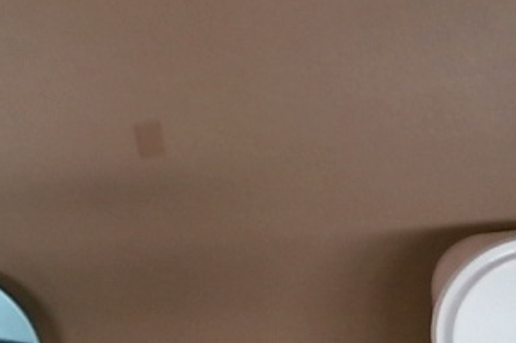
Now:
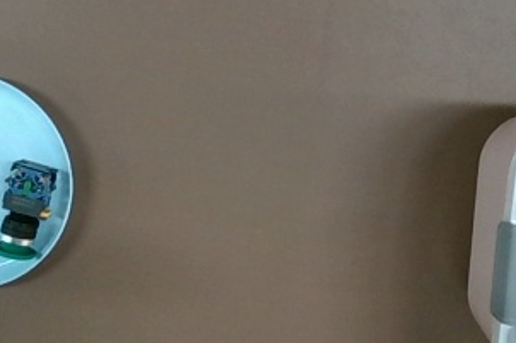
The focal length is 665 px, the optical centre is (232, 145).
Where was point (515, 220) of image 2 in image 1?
out of view
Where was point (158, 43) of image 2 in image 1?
[103, 213]
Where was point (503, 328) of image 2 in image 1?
out of view
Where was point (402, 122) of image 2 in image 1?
[351, 257]
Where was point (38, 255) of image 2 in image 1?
out of view
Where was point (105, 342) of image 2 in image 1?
out of view
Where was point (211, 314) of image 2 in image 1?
out of view
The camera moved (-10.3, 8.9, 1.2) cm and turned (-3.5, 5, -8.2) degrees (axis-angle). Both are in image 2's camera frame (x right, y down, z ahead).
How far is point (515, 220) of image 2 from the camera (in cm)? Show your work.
In image 1: out of view, so can't triangulate
Depth by eye ~ 41.4 cm
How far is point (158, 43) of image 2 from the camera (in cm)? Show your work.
In image 1: (103, 213)
Lens distortion: small
Without the rotation = (103, 213) rotated by (3.5, -5, 8.2) degrees = (37, 150)
Shift in x = 37 - 158 = -121 px
Pixels from centre = 37 - 232 = -195 px
Depth = (focal length * move right - pixels from centre * move ahead) / shift = (665 * (-10.3) - (-195) * 1.2) / (-121) = (-6849.5 - (-234)) / (-121) = -6615.5 / (-121) = 54.7 cm
